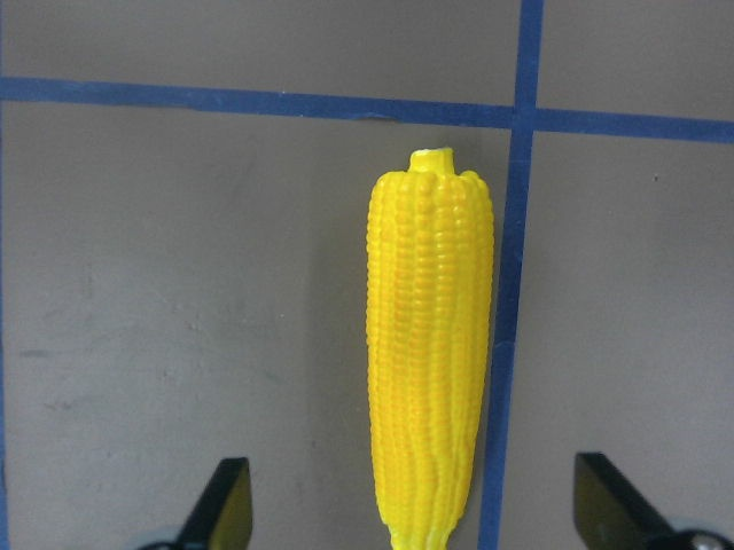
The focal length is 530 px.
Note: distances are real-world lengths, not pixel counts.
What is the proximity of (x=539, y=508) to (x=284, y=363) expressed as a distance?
140 millimetres

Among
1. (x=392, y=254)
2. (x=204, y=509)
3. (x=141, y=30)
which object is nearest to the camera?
(x=204, y=509)

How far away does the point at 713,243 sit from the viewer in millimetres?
239

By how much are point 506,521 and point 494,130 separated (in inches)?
7.23

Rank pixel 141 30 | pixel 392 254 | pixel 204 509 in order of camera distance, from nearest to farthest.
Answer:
pixel 204 509, pixel 392 254, pixel 141 30

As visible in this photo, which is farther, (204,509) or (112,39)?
(112,39)

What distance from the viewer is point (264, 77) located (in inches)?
8.95

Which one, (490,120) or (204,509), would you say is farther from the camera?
(490,120)

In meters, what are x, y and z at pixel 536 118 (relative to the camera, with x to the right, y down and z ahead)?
(0.073, -0.069, 0.231)

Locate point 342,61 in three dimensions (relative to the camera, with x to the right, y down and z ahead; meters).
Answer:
(-0.011, -0.092, 0.227)

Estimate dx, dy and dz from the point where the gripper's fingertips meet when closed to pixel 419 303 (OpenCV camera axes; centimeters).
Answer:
(0.7, -4.8, 3.6)

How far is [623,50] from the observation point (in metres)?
0.227

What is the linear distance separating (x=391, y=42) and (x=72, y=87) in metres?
0.138

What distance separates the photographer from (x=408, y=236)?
7.67 inches

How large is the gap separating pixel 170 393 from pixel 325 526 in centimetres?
9.7

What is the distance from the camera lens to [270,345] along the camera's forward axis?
0.798ft

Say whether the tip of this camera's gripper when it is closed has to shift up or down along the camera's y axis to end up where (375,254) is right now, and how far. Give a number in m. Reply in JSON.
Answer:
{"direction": "up", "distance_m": 0.066}

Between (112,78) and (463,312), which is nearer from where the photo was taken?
(463,312)

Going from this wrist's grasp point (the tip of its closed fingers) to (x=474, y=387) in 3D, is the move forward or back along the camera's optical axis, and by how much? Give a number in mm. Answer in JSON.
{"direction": "forward", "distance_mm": 49}

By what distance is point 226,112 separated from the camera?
9.03 inches

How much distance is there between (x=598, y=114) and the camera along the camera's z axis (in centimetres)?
23.0

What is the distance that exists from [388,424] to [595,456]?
0.088 m

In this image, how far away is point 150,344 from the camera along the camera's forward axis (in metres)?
0.243

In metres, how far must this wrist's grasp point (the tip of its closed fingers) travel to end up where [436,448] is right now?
0.048

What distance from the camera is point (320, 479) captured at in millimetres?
252

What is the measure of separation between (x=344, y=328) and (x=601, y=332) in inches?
4.63

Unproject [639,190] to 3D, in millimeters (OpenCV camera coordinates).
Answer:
(120, -38, 235)
